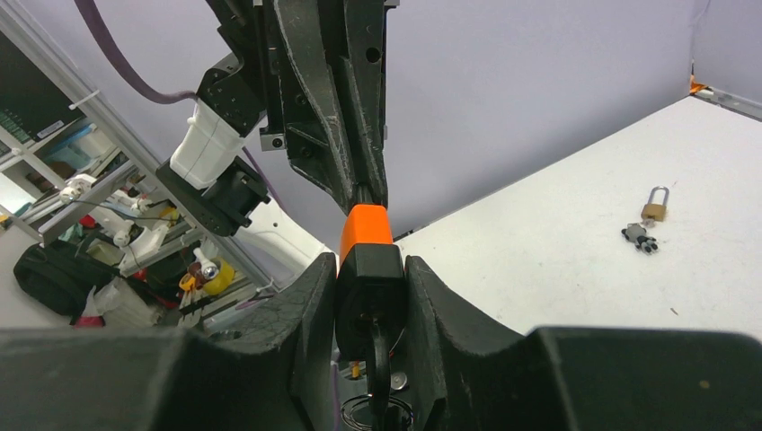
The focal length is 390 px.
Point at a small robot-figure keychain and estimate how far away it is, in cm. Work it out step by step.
Position in the image: (643, 241)
Edges: (628, 226), (653, 251)
Size in the image = √((653 − 628)² + (251 − 226)²) = 35 px
Real size ≈ 5.2 cm
Distance from the camera = focal length × real size / size in the image = 390 × 5.2 / 35 = 57.9 cm
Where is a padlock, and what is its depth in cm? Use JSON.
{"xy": [654, 210], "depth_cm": 62.7}
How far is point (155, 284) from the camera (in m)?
1.596
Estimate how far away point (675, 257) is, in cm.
56.8
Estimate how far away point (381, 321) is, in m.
0.126
